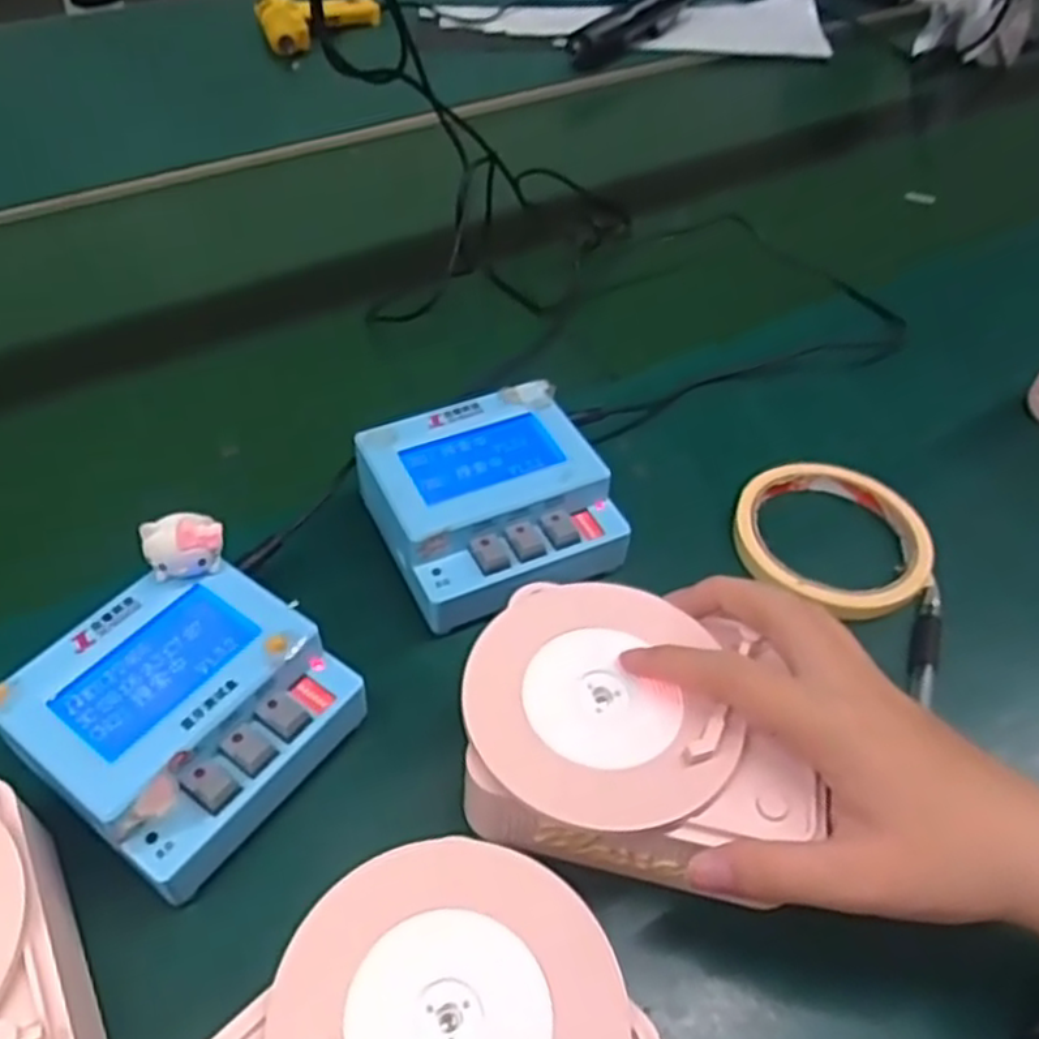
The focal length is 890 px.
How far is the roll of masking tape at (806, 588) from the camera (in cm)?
43.9
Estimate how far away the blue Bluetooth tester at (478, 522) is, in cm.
42.4
